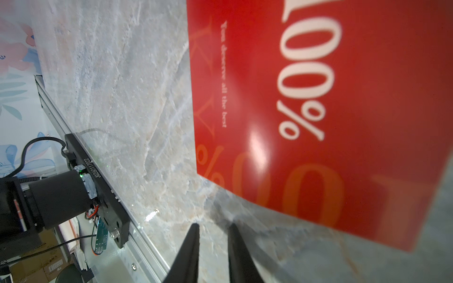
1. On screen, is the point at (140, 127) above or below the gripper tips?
above
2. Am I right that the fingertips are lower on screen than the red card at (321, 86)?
yes
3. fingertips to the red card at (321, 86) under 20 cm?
yes
